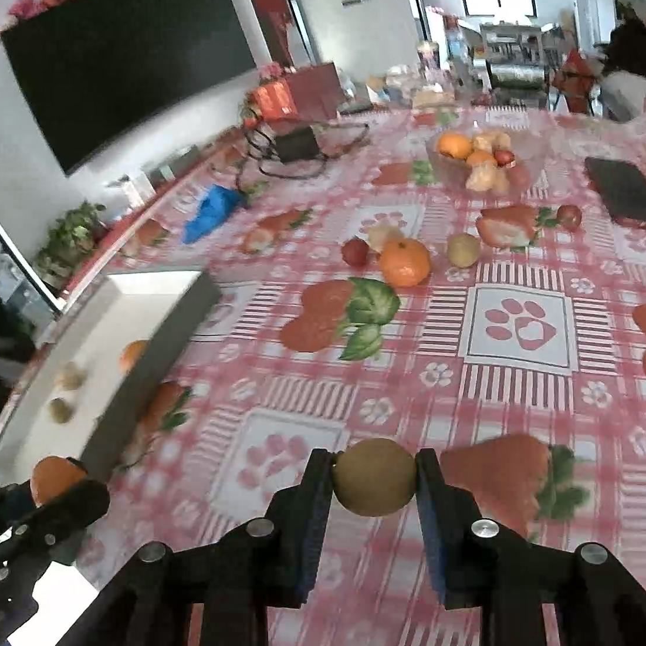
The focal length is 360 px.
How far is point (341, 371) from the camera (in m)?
0.229
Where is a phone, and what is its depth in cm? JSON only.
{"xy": [632, 202], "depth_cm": 26.9}
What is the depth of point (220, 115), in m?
2.037
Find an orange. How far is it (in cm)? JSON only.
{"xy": [403, 260], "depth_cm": 24.5}
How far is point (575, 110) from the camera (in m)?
1.674
